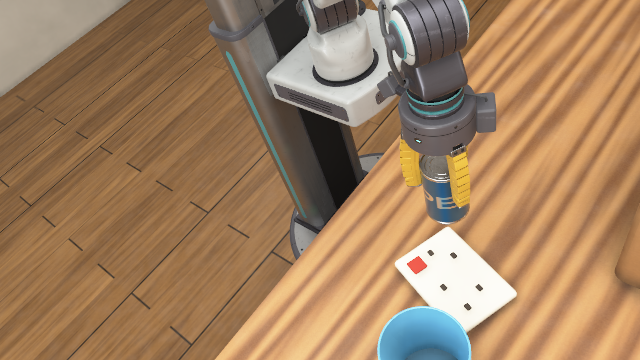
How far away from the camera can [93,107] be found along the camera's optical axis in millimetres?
2941

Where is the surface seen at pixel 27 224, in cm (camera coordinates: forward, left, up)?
(243.1, 141.0, -21.5)

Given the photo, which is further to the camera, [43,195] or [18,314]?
[43,195]

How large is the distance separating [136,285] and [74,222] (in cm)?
57.1

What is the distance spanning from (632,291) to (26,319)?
2.147 m

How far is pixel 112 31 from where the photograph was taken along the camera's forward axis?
3.492 meters

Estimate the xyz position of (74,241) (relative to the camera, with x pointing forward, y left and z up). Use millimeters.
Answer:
(2277, 1109, -278)

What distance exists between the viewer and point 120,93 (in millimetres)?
2964

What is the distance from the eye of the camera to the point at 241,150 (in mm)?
2384

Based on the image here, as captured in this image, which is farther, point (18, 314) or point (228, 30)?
point (18, 314)

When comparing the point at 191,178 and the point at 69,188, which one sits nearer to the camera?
the point at 191,178

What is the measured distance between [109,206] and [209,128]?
605 mm

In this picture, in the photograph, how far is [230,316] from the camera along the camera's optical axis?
6.007 ft

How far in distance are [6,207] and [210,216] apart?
1.183 m

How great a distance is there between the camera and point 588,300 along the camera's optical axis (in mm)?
817

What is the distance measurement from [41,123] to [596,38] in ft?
9.529

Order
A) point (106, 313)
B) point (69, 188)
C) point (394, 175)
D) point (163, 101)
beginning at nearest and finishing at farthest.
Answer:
point (394, 175) → point (106, 313) → point (69, 188) → point (163, 101)

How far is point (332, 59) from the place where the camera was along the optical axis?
1.054m

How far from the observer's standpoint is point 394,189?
1.059m

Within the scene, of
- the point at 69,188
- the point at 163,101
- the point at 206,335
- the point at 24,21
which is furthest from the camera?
the point at 24,21

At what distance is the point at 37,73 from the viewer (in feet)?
11.081

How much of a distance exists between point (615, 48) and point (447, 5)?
35.10 inches

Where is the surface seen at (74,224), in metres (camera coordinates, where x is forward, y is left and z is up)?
(2.348, 1.143, -0.207)
